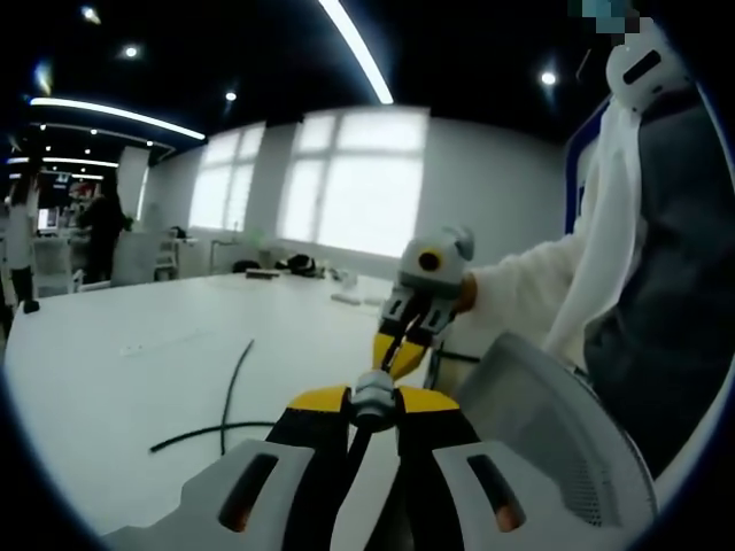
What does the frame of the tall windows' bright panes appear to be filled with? Glass, or a translucent covering
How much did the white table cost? Can't tell from the photo
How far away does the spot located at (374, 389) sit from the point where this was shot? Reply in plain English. Seen from the camera, the spot located at (374, 389) lies at a depth of 97 mm.
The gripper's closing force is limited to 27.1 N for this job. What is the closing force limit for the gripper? The closing force limit is 27.1 N.
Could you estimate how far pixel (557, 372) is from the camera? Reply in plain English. The photo places pixel (557, 372) at a depth of 173 mm.
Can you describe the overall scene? A gripper with yellow, black and grey parts holds a small grey piece over a large white table, while a second similar gripper reaches in from a person on the right. Dark cables lie on the table, and bright windows line the wall behind. Other people and furniture are visible in the background on the left.
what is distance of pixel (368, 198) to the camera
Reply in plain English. Pixel (368, 198) lies at roughly 2503 mm from the camera.
